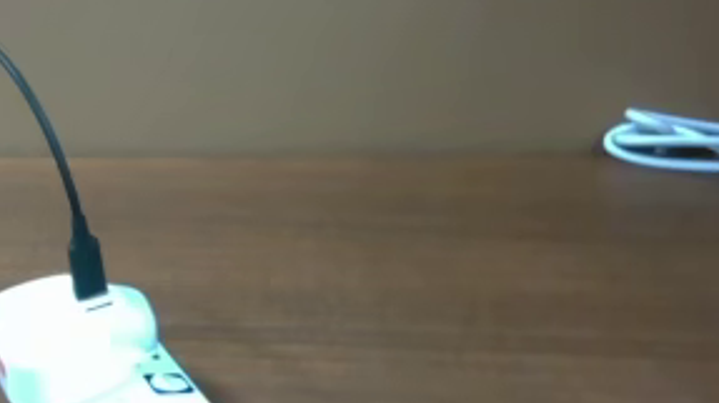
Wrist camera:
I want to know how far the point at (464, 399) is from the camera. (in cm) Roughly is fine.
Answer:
About 40 centimetres.
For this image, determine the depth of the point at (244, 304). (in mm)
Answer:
About 453 millimetres.
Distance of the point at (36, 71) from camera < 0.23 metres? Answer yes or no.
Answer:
No.
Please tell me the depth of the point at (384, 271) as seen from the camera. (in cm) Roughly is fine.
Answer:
About 50 centimetres.
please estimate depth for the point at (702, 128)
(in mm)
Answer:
About 673 millimetres.
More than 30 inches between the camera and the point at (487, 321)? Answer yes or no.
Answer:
No.
